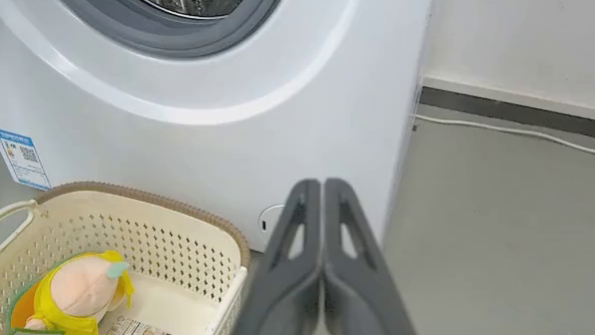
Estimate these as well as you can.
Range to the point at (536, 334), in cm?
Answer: 65.8
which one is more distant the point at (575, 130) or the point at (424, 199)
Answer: point at (575, 130)
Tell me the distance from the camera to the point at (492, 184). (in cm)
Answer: 89.2
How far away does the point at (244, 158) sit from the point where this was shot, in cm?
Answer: 60.3
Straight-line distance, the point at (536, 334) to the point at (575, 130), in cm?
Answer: 51.7
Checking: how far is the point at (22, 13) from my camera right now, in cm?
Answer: 60.4
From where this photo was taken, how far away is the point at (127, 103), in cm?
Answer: 62.2
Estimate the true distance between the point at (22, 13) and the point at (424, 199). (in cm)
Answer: 66.3
